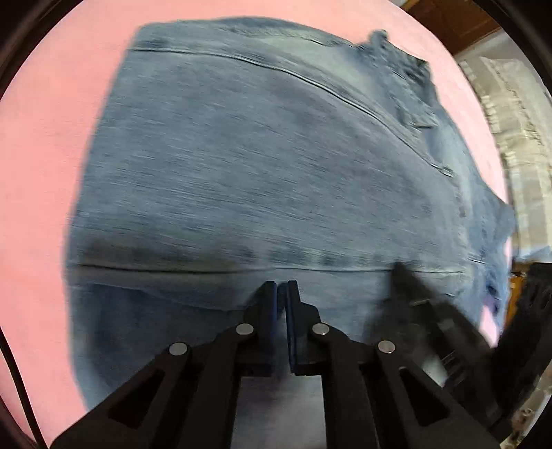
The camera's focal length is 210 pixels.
> Find the faded blue denim jacket. Give the pixel, then the depth in mm.
(262, 166), 118 millimetres
